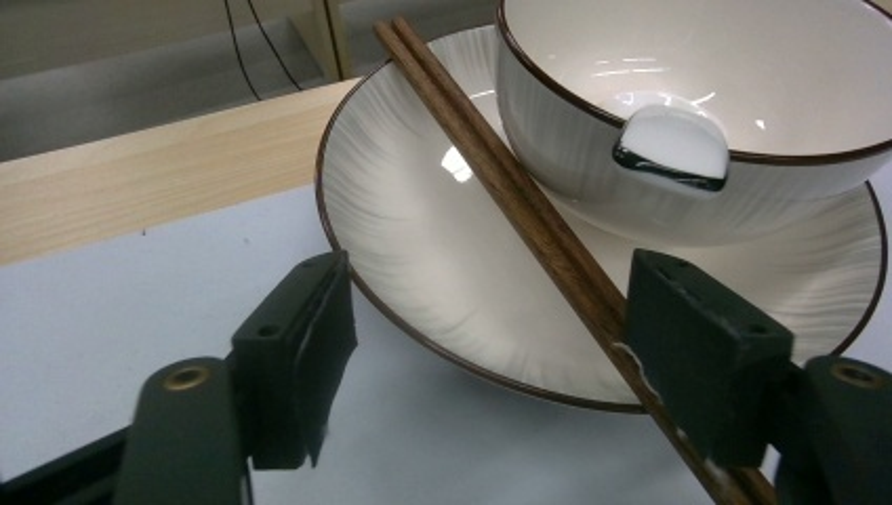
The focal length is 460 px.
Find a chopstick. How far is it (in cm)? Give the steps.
Pixel: (585, 291)
Endpoints: (553, 279), (588, 252)
Span in the image = √((588 − 553)² + (279 − 252)²) = 44 px
Real span ≈ 1.2 cm
Depth = focal length × real span / span in the image = 460 × 1.2 / 44 = 12.5 cm
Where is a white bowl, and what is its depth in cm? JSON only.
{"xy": [726, 95], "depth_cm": 15.9}
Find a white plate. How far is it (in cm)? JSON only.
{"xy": [451, 276], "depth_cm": 15.5}
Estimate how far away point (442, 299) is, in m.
0.146
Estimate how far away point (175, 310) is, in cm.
15.2
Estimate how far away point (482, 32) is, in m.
0.207
